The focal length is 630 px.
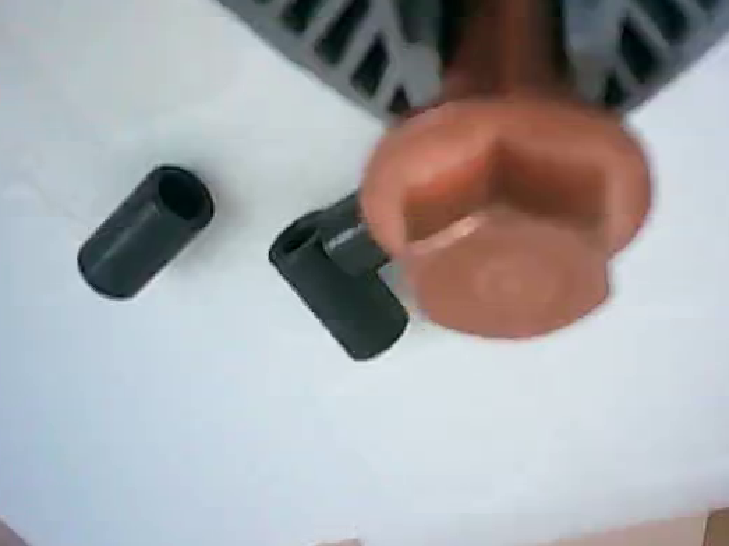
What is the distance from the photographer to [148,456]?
0.695 feet

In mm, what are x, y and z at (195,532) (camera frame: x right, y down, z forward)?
(-58, 89, 215)

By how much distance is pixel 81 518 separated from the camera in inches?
8.23

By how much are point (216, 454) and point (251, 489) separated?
0.017 m

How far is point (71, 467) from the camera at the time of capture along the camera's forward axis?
0.210 meters

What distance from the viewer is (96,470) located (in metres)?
0.211

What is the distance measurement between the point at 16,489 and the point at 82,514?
0.079 ft

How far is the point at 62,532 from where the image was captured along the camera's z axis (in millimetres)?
208

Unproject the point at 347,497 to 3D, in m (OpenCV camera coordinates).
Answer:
(-0.006, 0.077, 0.218)

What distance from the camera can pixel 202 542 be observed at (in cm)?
21.5

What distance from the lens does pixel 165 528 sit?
21.4 centimetres

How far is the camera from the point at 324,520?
0.219 meters

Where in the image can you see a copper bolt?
(503, 226)
